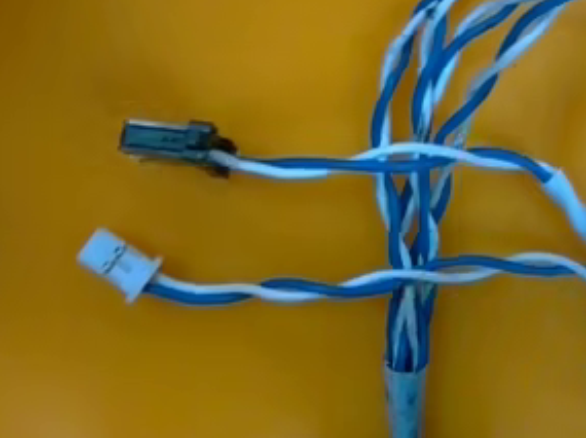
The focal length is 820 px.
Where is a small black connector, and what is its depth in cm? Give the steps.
Pixel: (198, 138)
Edges: (124, 129), (234, 153)
Size in the image = sqrt((234 - 124)^2 + (153 - 129)^2) = 113 px
Real size: about 1.3 cm
Distance = focal length * real size / size in the image = 820 * 1.3 / 113 = 9.4 cm
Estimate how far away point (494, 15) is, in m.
0.096
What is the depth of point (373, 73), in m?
0.097
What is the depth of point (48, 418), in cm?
10.3
